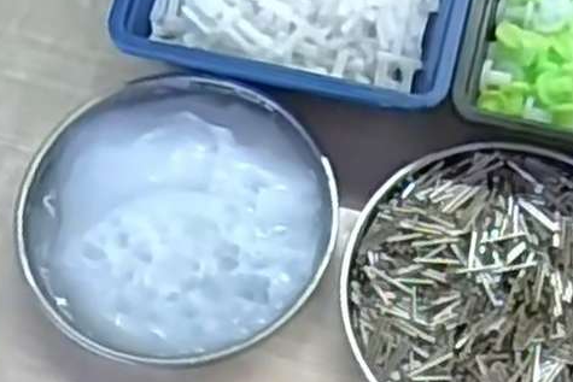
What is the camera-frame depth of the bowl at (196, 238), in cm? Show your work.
Opposite edges: (14, 220), (337, 220)
Actual size across the view ~ 13.9 cm
Size in the image = 337 - 14 = 323 px
Focal length ~ 940 px
Depth = focal length * actual size / size in the image = 940 * 13.9 / 323 = 40.5 cm
